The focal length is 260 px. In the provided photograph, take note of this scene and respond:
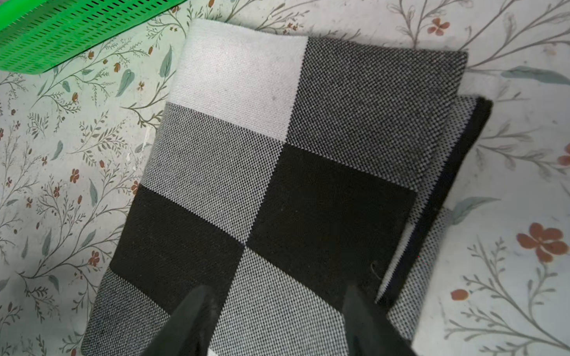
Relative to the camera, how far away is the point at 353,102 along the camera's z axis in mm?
182

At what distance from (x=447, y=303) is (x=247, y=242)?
13.7cm

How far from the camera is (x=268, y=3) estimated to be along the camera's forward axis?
0.232m

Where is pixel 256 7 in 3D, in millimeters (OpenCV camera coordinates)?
(-27, -151, 237)

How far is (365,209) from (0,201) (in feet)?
1.648

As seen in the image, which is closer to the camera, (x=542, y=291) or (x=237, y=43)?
(x=542, y=291)

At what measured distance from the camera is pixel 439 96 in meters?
0.159

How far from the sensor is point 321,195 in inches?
7.42

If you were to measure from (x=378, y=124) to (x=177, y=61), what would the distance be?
0.218 meters

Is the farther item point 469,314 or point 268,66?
point 268,66

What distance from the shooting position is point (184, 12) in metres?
0.269

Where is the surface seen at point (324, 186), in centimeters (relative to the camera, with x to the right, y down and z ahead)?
(2.8, 0.5, 18.8)

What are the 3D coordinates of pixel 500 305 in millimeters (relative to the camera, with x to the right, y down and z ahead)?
(122, 66, 156)

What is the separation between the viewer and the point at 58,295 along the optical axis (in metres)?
0.308

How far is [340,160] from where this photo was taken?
18.3 cm

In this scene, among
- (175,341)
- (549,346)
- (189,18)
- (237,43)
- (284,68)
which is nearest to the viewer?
(175,341)

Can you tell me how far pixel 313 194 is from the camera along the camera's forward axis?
19.1 cm

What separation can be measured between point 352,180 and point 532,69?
0.125 m

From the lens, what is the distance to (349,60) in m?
0.185

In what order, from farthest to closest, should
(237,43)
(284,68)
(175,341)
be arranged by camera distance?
(237,43)
(284,68)
(175,341)

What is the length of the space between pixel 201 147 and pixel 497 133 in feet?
0.723

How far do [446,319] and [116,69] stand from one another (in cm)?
38.7

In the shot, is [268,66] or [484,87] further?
[268,66]
